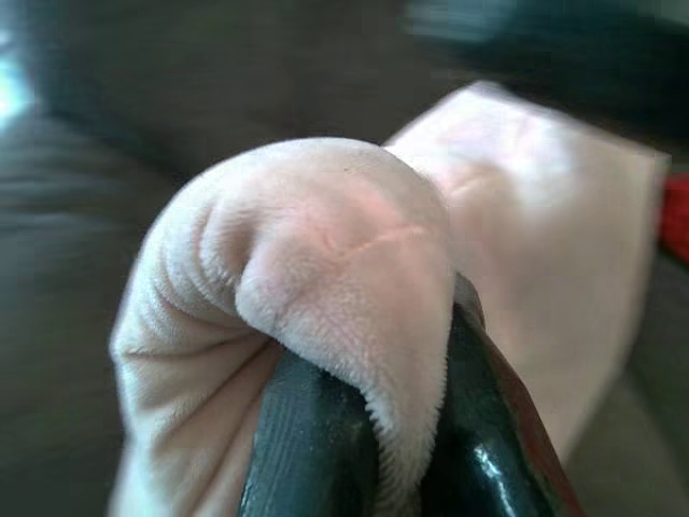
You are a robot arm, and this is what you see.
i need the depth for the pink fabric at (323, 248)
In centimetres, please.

Estimated at 5.8 centimetres.

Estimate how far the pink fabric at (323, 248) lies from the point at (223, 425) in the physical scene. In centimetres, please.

About 5.7 centimetres apart.

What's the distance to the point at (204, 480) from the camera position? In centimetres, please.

The camera is 9.2 centimetres from the point at (204, 480).

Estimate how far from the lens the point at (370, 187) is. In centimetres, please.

Somewhere near 6.6 centimetres.

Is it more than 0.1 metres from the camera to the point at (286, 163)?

no

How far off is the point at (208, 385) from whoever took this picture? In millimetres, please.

It's 91 millimetres away.

